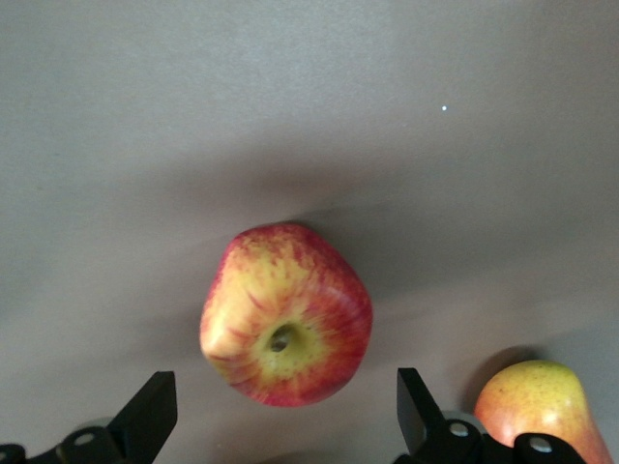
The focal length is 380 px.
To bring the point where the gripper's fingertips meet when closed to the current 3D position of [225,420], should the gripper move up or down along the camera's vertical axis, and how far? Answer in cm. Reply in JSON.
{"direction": "down", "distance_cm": 4.9}

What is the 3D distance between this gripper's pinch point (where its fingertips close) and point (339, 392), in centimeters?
7.2

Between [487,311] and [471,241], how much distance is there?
46 millimetres

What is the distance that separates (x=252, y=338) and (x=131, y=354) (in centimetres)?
11.0

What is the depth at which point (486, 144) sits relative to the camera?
0.18 m

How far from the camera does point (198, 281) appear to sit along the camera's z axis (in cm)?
19.5

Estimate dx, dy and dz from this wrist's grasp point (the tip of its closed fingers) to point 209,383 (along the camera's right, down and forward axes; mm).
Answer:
(-49, 23, 51)

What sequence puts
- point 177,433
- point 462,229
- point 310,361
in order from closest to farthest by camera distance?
1. point 310,361
2. point 462,229
3. point 177,433

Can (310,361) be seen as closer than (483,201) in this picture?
Yes

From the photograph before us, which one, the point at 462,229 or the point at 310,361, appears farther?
the point at 462,229

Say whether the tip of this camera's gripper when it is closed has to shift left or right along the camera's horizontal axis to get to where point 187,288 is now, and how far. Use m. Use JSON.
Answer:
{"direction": "left", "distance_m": 0.055}

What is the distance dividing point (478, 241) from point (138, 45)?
188 mm

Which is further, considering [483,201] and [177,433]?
[177,433]

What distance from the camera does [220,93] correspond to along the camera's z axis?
0.17m

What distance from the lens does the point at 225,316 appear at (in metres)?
0.14

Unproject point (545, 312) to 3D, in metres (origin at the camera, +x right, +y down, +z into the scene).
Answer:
(0.136, 0.044, 0.216)

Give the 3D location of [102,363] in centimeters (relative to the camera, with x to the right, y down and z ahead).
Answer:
(-11.7, 7.1, 20.7)

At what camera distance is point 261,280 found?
0.13 m

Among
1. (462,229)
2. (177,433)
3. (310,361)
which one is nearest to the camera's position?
(310,361)

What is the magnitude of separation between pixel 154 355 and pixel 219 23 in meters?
0.17

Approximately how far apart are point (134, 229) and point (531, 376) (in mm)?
217

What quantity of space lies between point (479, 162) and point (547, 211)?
0.160 feet

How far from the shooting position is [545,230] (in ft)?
0.66

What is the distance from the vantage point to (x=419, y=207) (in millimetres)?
191

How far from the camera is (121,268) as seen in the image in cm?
19.0

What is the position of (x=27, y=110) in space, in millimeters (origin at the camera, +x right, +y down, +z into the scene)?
(-126, -56, 165)

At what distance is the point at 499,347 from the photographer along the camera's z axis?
8.70 inches
